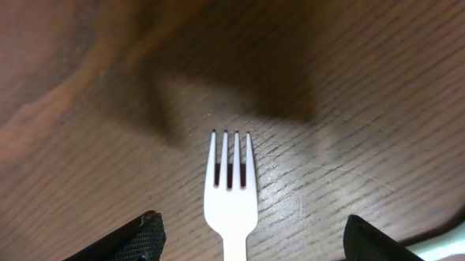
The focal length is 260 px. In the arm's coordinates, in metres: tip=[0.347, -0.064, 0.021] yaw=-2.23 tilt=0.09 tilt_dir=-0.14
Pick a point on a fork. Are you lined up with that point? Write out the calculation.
Fork: pixel (230, 203)
Going straight down, the gripper lands at: (252, 198)
Error right in the image: about -0.010 m
Error up in the image: about -0.003 m
Image right, in the arm's axes = (cos(yaw), sin(yaw)) = (cos(-2.23), sin(-2.23)) = (-0.612, -0.790)
Image up, in the arm's axes = (-sin(yaw), cos(yaw)) = (0.790, -0.612)
Move = error right * image right + error up * image up = -0.010 * (-0.612, -0.790) + (-0.003) * (0.790, -0.612) = (0.004, 0.010) m
Target = tip + move = (0.347, -0.064) + (0.004, 0.010) = (0.351, -0.054) m
Length of the move = sqrt(0.004^2 + 0.010^2) = 0.011 m
Lined up (within 0.02 m)? 0.011 < 0.02, so yes
